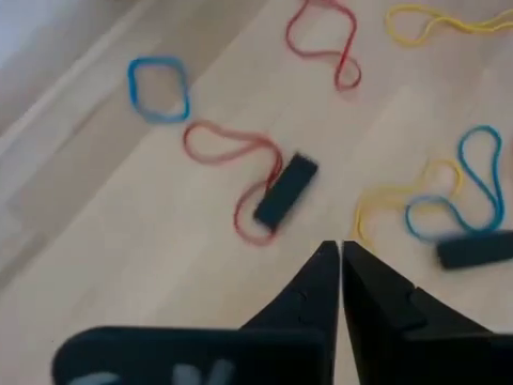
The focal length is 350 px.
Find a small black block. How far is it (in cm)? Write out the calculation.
Pixel: (477, 250)
Opposite edges: (476, 236), (481, 264)
Size in the image = √((481 − 476)² + (264 − 236)²) = 28 px
Actual size ≈ 2.0 cm
Distance = focal length × actual size ÷ size in the image = 350 × 2.0 ÷ 28 = 25.0 cm
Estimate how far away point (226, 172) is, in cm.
26.8
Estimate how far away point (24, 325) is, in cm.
24.0
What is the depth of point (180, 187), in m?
0.265
